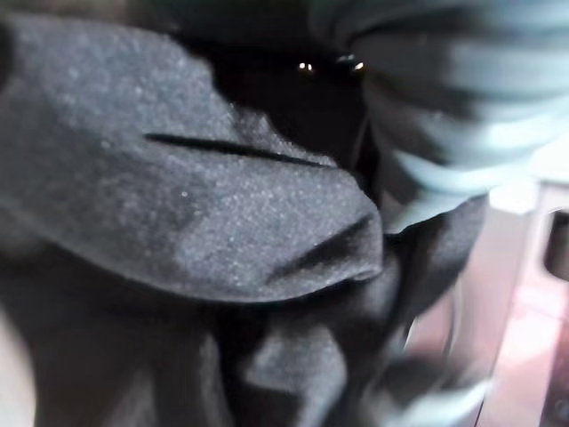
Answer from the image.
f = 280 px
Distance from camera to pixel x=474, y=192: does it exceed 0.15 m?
no
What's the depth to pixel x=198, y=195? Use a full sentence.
From the lens, pixel x=198, y=195 is about 0.066 m away.
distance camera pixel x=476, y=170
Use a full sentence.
The estimated depth of pixel x=476, y=170 from the camera is 0.063 m.
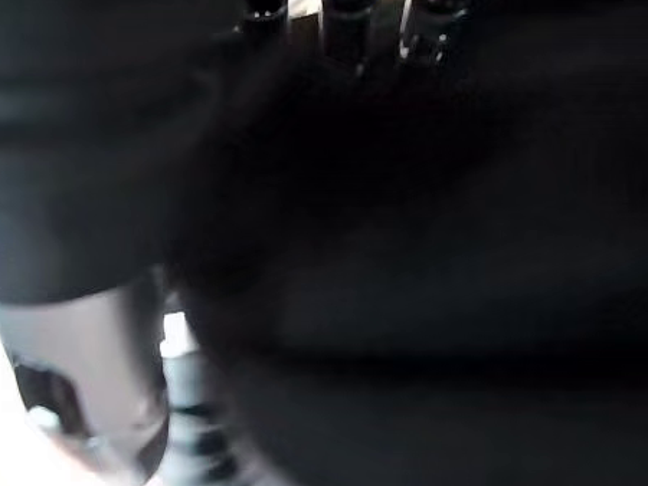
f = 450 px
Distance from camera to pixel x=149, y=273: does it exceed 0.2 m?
no
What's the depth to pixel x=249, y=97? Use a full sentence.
From the lens, pixel x=249, y=97 is about 0.126 m away.
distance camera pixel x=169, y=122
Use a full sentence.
The estimated depth of pixel x=169, y=122 from the camera is 0.072 m.
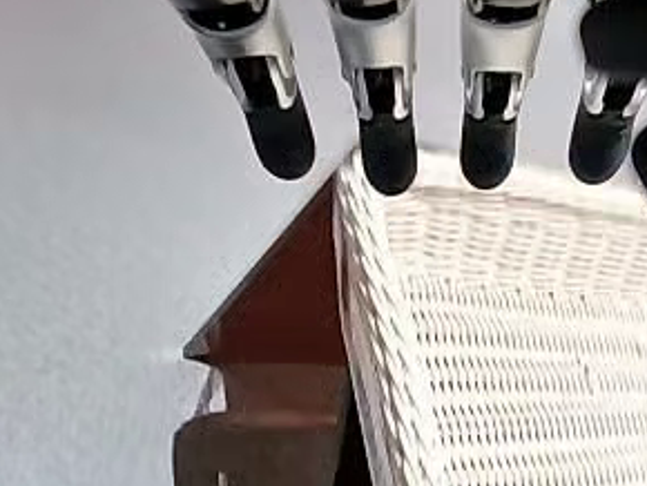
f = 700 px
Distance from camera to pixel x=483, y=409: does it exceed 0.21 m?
yes
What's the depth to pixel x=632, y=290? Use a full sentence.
From the lens, pixel x=632, y=290 is about 0.395 m away.
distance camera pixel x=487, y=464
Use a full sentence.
The estimated depth of pixel x=487, y=464 from the camera is 0.292 m.
